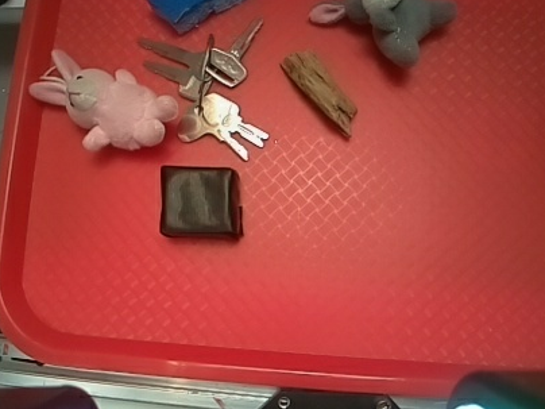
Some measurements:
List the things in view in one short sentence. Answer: There is a red tray holding a pink plush rabbit, a grey plush toy, a bunch of keys, a piece of wood, a dark square object and a blue item.
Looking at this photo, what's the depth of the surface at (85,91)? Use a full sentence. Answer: The surface at (85,91) has a depth from the camera of 27.3 cm.
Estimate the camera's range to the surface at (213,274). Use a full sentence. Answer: The surface at (213,274) lies at roughly 28.0 cm from the camera.
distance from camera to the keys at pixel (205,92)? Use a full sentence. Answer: The depth of the keys at pixel (205,92) is 30.0 cm.
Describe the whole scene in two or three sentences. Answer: A red tray with a textured surface fills most of the view. Scattered toward its upper left are small items, including a bunch of metal keys, two plush toys, a piece of wood, a dark square object and something blue. The lower right of the tray is mostly empty.
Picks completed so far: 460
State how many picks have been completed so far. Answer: 460 picks
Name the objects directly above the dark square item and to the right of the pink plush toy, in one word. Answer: Keys
